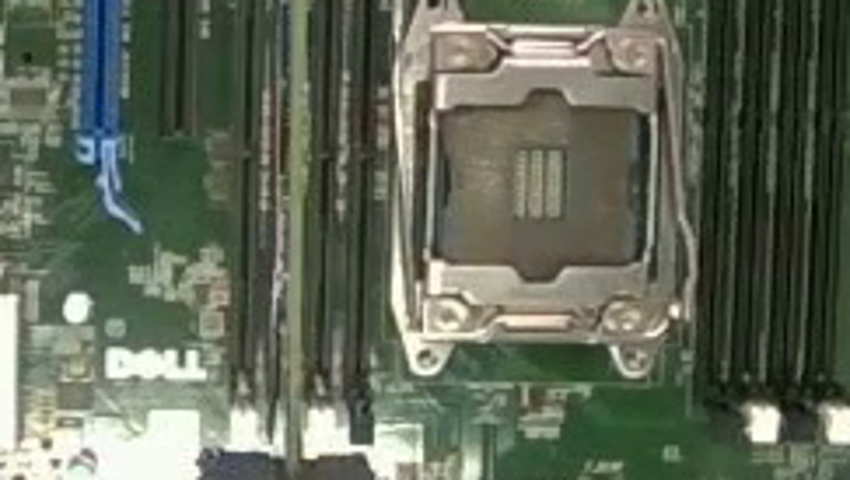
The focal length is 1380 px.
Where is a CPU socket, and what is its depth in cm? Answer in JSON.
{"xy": [540, 229], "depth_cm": 36.3}
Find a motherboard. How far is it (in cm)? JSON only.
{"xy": [246, 36], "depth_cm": 35.9}
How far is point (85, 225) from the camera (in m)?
0.363
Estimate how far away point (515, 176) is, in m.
0.363
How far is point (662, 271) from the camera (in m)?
0.366
